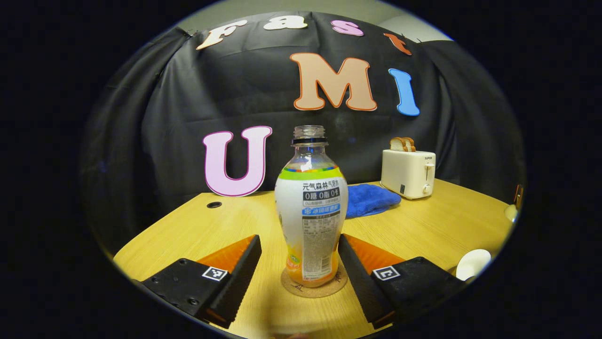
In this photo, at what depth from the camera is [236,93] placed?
465 mm

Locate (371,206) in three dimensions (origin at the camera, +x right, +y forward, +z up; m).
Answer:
(0.172, 0.333, -0.094)

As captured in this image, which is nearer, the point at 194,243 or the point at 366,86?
the point at 194,243

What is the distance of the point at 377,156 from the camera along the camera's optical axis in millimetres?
570

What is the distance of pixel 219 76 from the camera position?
1.417ft

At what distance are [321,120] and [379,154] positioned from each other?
0.949 feet

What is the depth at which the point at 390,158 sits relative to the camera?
0.455 m

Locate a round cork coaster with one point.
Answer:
(314, 292)

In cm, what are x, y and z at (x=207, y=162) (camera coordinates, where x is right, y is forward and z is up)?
(-36.7, 50.2, 4.4)

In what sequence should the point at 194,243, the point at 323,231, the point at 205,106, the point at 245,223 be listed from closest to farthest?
1. the point at 323,231
2. the point at 194,243
3. the point at 245,223
4. the point at 205,106

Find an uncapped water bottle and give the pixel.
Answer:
[311,212]

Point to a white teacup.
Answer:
[472,263]

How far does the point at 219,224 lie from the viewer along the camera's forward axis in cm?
31.2

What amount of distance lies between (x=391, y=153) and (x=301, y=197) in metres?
0.475

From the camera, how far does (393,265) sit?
0.219 ft

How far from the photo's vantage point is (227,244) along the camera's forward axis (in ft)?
0.786

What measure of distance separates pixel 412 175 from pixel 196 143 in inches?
30.28

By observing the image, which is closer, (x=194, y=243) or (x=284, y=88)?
(x=194, y=243)

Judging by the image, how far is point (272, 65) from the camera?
44.8 cm

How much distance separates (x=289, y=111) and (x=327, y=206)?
1.637 ft
